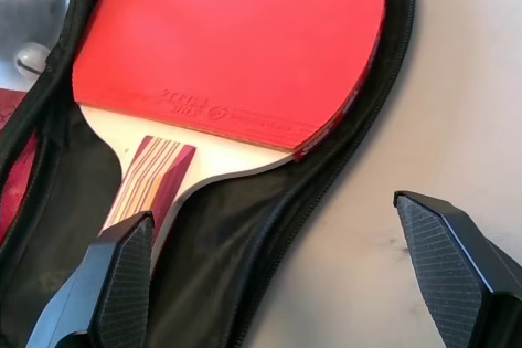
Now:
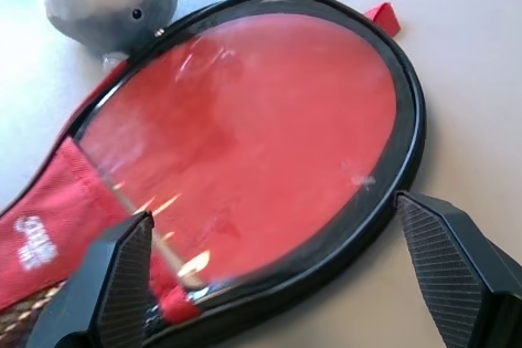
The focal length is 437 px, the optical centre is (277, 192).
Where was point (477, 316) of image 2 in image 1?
on the gripper
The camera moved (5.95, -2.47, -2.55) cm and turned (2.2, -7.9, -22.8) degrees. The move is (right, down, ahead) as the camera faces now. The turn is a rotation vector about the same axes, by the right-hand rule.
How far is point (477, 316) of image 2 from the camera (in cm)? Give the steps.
In image 1: it moves with the camera, so can't triangulate
Depth ≈ 8.6 cm
